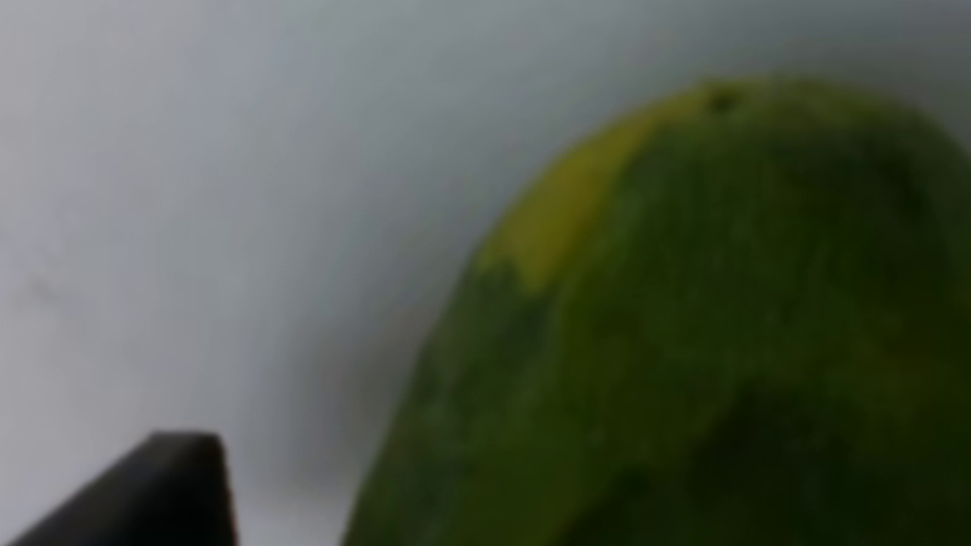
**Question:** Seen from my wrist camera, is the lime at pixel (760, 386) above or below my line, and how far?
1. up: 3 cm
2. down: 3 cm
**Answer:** 1

